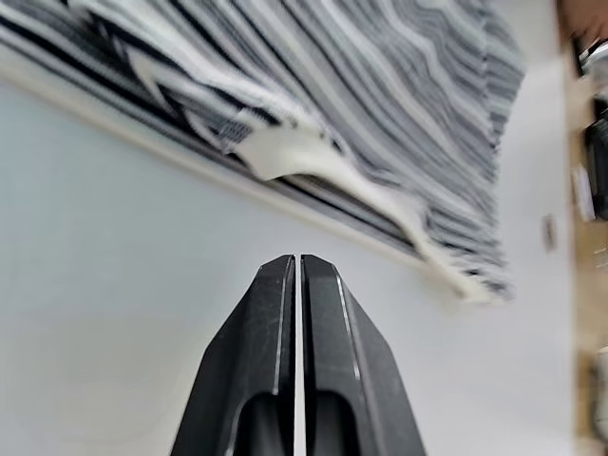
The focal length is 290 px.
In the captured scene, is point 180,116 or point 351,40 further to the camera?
point 351,40

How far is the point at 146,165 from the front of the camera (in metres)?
0.10

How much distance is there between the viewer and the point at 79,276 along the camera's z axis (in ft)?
0.30

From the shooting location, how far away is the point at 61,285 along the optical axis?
0.290 feet

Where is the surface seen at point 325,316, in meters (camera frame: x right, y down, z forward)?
(0.005, 0.016, 0.065)

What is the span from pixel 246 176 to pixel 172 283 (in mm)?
52

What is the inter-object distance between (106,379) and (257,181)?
8.8 cm

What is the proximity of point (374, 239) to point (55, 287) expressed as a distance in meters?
0.14

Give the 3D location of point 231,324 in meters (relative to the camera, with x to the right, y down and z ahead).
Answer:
(-0.016, 0.018, 0.064)

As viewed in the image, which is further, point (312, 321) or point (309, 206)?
point (309, 206)

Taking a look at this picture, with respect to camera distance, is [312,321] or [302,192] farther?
[302,192]

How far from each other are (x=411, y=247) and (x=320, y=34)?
12.9 centimetres

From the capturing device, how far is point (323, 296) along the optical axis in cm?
7.0

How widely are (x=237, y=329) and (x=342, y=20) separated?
0.540 feet

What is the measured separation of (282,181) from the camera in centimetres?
12.9

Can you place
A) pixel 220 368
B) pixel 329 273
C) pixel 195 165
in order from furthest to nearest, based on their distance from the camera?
pixel 195 165, pixel 329 273, pixel 220 368

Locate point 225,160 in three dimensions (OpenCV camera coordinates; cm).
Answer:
(-3.1, -3.4, 11.7)

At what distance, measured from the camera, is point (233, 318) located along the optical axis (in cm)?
6.6

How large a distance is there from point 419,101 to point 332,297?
0.18m

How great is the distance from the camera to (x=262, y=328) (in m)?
0.06

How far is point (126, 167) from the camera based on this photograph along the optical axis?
99mm

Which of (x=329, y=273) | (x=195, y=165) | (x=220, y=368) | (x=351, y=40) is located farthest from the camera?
(x=351, y=40)

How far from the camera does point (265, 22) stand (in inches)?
4.82
